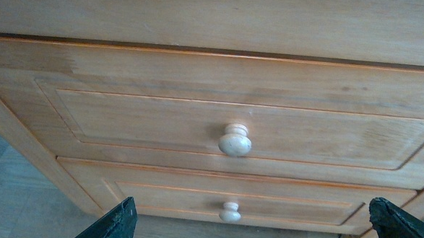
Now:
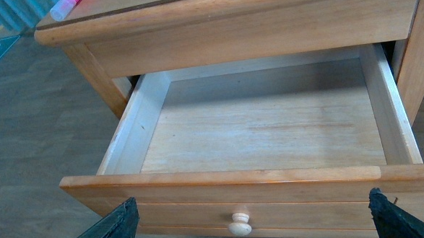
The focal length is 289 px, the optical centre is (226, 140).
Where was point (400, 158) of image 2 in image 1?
out of view
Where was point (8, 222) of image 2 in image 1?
out of view
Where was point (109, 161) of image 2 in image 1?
out of view
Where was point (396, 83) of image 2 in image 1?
out of view
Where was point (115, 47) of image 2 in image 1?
out of view
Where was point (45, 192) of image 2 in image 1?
out of view
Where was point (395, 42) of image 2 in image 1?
out of view
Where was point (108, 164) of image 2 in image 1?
out of view
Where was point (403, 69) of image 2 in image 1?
out of view
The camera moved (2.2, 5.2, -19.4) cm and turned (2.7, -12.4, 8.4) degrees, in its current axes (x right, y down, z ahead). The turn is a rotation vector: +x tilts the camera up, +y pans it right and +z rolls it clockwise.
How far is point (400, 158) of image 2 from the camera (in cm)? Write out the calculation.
Match in image 1: out of view, so can't triangulate
Depth ≈ 29.7 cm
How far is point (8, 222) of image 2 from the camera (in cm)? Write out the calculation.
Match in image 1: out of view, so can't triangulate
Depth ≈ 87.0 cm
